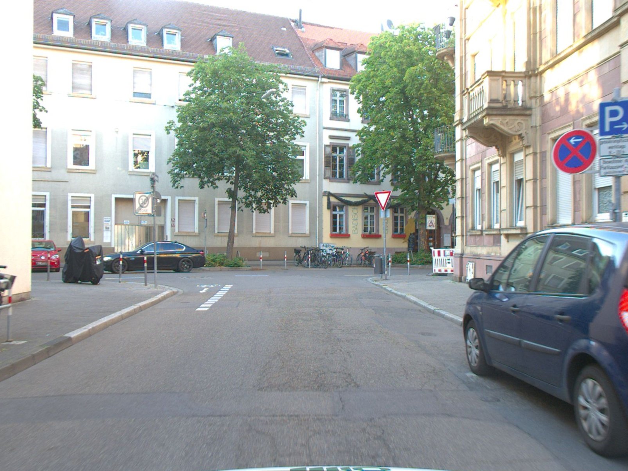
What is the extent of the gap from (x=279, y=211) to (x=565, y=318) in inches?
1449

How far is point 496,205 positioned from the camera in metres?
18.9

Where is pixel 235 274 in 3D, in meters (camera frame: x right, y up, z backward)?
(-3.39, -1.62, -27.26)

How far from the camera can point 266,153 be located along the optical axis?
3355 centimetres

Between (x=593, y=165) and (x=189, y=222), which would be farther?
(x=189, y=222)

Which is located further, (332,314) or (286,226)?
(286,226)

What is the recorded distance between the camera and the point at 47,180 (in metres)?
35.8

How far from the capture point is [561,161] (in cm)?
850

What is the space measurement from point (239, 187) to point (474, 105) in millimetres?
19640

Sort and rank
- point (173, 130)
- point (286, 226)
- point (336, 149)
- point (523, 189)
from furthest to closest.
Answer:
point (336, 149)
point (286, 226)
point (173, 130)
point (523, 189)

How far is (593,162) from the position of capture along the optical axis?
27.0 ft

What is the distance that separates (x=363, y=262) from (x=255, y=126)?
10213 millimetres

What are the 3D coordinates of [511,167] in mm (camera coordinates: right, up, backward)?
(5187, 1711, -16691)

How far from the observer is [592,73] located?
41.5ft

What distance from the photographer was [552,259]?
18.7 ft

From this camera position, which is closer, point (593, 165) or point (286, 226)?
point (593, 165)

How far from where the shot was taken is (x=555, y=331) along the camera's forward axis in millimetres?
5278

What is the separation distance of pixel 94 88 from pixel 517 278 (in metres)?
35.0

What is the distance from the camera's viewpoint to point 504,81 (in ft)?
49.8

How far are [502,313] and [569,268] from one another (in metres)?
1.18

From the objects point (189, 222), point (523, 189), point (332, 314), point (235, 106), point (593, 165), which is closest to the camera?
point (593, 165)

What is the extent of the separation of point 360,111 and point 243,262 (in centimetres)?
1242

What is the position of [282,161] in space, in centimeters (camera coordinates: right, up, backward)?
(-165, 372, -3350)
